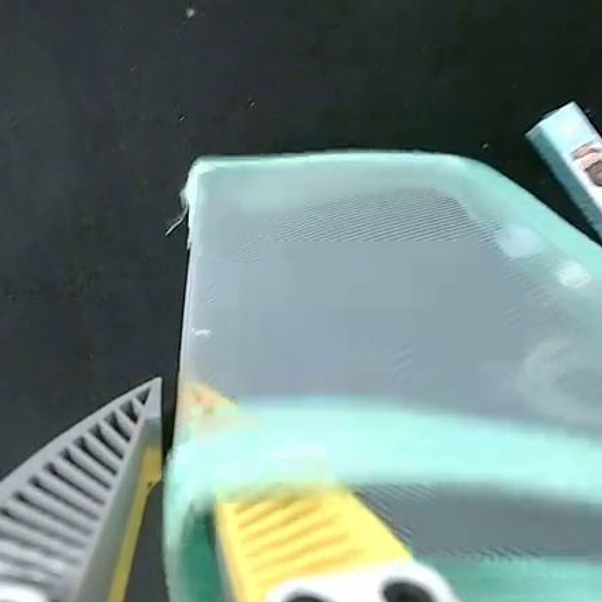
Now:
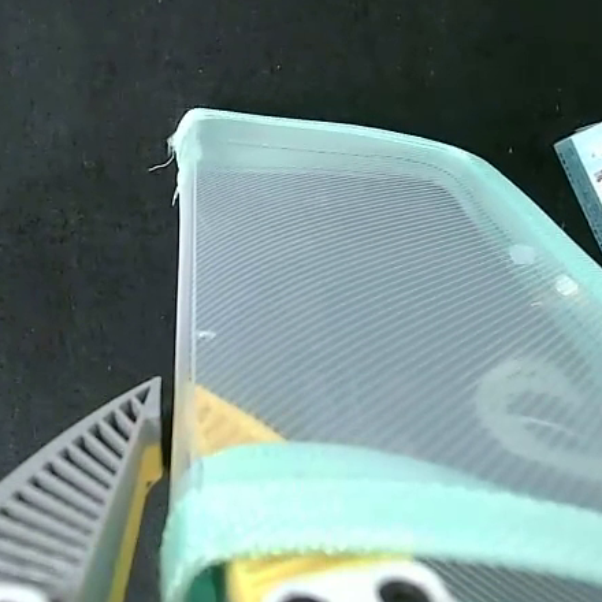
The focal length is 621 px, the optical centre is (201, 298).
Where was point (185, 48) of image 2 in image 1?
[161, 104]
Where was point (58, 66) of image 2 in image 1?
[49, 140]
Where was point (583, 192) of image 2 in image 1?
[562, 173]
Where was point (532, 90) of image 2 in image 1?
[494, 87]
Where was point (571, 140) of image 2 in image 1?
[540, 126]
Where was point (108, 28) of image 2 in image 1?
[90, 98]
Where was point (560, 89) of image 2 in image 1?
[521, 81]
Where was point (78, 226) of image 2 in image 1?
[85, 281]
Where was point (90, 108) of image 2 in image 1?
[83, 172]
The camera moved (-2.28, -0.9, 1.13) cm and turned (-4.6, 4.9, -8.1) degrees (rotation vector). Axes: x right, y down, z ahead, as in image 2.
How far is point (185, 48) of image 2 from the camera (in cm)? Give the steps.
Same point in image 1: (161, 104)
Lens distortion: small
Corrected for the turn = (161, 104) rotated by (4.6, -4.9, 8.1) degrees = (138, 38)
Parallax in x = 138 - 185 = -47 px
Pixels from centre = 138 - 201 = -63 px
Depth = (focal length * move right - pixels from centre * move ahead) / parallax = (621 * (-2.28) - (-63) * 1.13) / (-47) = (-1415.88 - (-71.19)) / (-47) = -1344.69 / (-47) = 28.6 cm
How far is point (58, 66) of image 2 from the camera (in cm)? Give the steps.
Same point in image 1: (49, 140)
Lens distortion: small
Corrected for the turn = (49, 140) rotated by (4.6, -4.9, 8.1) degrees = (16, 56)
Parallax in x = 16 - 58 = -42 px
Pixels from centre = 16 - 201 = -185 px
Depth = (focal length * move right - pixels from centre * move ahead) / parallax = (621 * (-2.28) - (-185) * 1.13) / (-42) = (-1415.88 - (-209.05)) / (-42) = -1206.83 / (-42) = 28.7 cm
